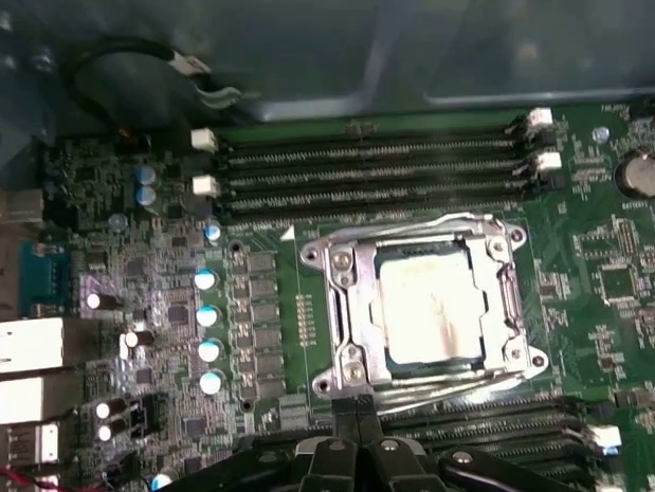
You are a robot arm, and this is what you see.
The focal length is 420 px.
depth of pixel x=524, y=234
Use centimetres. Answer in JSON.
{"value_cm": 19.1}

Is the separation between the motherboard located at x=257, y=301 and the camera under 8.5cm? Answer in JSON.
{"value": false}

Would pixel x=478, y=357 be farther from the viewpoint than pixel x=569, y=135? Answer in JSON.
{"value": false}

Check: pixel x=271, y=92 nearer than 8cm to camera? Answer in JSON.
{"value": false}

